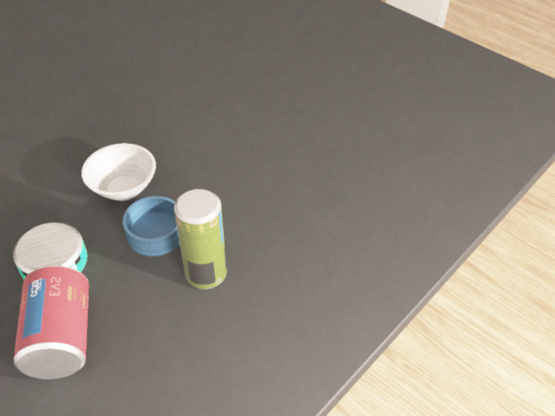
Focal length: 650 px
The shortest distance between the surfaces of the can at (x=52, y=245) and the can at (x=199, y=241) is 13.0cm.
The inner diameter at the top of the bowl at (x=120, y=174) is 9.3cm.
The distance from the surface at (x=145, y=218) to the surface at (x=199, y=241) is 17.6cm.
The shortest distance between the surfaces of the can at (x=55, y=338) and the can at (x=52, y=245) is 1.7cm.
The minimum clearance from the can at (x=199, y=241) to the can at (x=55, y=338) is 11.5cm.
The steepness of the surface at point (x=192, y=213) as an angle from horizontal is 1 deg.
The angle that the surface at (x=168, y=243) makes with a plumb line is 0 deg.
